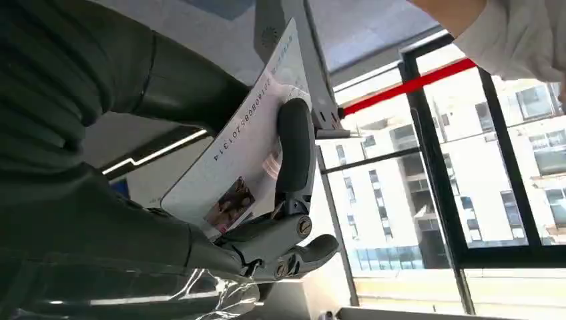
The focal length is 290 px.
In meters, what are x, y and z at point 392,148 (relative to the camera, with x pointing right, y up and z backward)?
(1.257, 0.159, -3.318)

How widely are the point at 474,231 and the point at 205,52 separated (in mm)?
2966

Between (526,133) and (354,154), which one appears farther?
(354,154)

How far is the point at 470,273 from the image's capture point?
2.79 meters

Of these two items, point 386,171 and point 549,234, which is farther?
point 386,171

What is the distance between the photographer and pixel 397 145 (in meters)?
3.29

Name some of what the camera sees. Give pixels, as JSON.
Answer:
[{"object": "card", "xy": [247, 147]}]

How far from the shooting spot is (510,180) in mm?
2617

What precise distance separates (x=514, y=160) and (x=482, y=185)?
1.141 feet

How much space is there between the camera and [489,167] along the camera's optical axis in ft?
8.95

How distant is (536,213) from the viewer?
250.1 cm

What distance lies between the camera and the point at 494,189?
2700 mm

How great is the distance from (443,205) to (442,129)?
2.582 ft

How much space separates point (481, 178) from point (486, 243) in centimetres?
61.8

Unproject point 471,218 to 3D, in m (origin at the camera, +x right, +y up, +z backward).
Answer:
(1.844, -0.552, -2.808)

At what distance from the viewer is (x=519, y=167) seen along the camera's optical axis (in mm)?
2583

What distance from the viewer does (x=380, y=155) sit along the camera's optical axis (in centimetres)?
340.5
